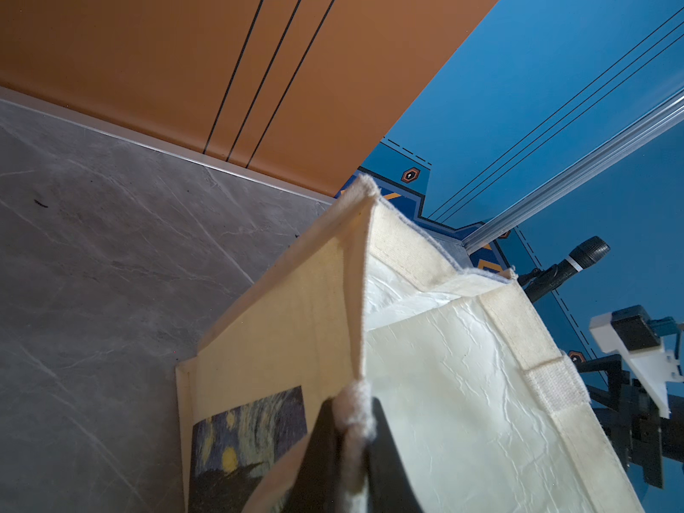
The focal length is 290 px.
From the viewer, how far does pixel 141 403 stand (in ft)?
0.898

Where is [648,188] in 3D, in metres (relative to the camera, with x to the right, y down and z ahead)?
(0.795, -0.165, 0.709)

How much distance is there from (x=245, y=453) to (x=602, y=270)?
98.0 cm

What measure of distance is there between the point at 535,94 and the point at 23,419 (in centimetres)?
84.0

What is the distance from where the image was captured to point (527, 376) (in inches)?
9.08

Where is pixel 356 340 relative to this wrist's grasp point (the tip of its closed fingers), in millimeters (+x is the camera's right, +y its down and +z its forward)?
(1, -22, 3)

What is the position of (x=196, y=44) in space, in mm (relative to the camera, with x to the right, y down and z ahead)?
(-184, -253, 369)

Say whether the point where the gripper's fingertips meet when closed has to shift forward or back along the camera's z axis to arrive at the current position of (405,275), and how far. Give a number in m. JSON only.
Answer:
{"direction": "forward", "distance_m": 0.077}

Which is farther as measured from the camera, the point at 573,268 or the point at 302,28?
the point at 573,268

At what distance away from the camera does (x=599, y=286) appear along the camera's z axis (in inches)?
30.18

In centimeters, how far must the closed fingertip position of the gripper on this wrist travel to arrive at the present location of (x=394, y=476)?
3.3

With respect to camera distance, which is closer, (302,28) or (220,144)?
(302,28)

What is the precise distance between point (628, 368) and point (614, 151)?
0.674 meters

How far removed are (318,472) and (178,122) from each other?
0.508m

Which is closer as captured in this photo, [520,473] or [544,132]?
[520,473]

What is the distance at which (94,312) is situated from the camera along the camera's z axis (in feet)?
0.939

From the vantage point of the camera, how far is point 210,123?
18.01 inches

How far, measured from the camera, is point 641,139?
705 mm

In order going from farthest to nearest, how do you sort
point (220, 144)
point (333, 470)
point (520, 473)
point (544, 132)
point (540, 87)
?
point (544, 132) → point (540, 87) → point (220, 144) → point (520, 473) → point (333, 470)

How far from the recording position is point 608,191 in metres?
0.767

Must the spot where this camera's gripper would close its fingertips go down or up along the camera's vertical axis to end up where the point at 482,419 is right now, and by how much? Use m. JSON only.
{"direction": "down", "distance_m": 0.080}

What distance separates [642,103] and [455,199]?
467 mm

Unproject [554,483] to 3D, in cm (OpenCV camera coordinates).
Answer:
(16.9, 16.9, 22.3)

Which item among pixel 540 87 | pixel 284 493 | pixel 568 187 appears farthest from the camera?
pixel 568 187

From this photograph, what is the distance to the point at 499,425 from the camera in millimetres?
238

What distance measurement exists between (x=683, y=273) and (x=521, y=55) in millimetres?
644

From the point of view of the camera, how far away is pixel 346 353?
0.104m
